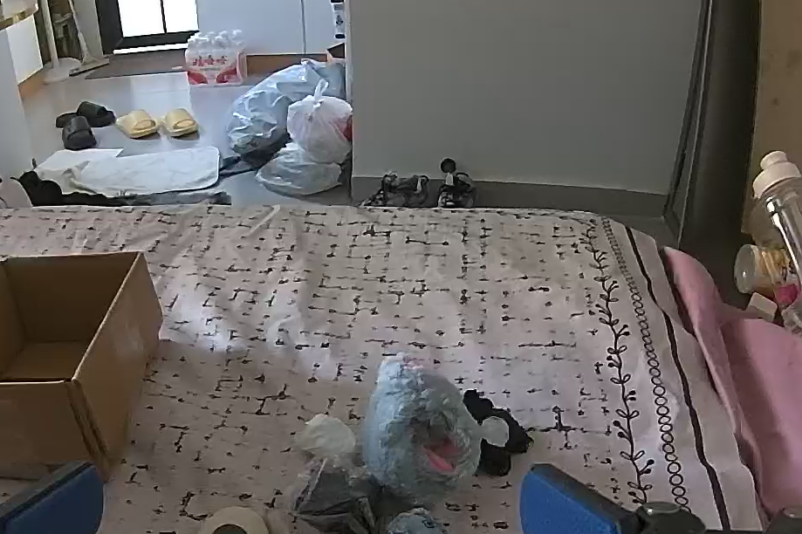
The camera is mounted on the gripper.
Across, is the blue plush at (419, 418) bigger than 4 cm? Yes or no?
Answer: yes
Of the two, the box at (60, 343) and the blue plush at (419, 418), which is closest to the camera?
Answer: the blue plush
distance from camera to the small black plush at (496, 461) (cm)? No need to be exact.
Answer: 47 cm
